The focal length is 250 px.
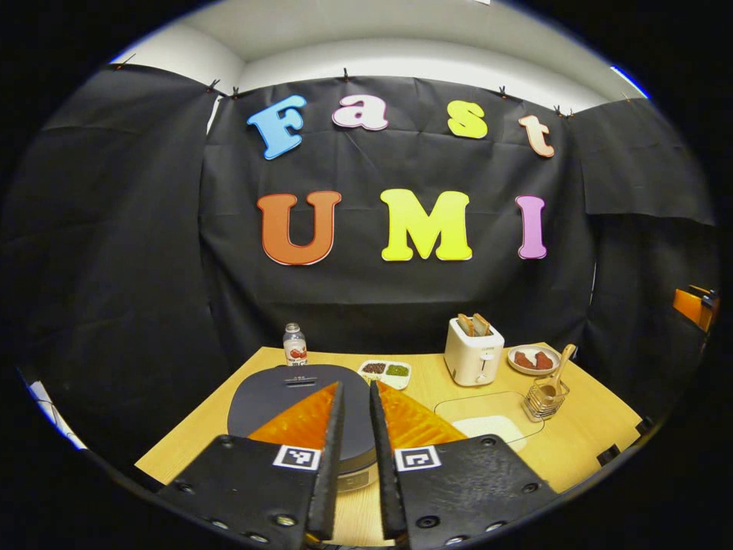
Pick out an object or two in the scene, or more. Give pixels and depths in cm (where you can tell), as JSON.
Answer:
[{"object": "little bottle", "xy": [295, 346], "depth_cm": 59.7}, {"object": "rice cooker", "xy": [264, 399]}, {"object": "snack tray", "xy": [385, 371], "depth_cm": 63.4}, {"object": "small plate", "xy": [533, 359], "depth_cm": 58.4}, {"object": "white toaster", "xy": [473, 352], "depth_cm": 51.2}]

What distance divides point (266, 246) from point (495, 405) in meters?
0.895

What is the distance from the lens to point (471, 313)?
0.834 m

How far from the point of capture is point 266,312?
2.746 ft

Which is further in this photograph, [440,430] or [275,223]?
[275,223]

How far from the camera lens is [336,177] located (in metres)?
0.793

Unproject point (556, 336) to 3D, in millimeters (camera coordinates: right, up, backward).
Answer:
(787, -284, -752)

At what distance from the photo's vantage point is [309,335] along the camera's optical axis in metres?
0.839

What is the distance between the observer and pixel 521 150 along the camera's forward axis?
0.715 m

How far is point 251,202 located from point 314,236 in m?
0.297

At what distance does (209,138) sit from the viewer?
2.348 ft

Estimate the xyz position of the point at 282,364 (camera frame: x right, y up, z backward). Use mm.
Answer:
(-247, -299, -645)

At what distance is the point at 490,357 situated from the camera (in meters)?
0.498

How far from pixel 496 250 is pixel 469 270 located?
13.4 centimetres

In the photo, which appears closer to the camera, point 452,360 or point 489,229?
point 452,360

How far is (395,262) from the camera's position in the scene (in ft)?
2.687

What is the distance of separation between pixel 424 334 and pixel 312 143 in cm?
90.9

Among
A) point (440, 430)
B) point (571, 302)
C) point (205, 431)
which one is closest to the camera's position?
point (440, 430)
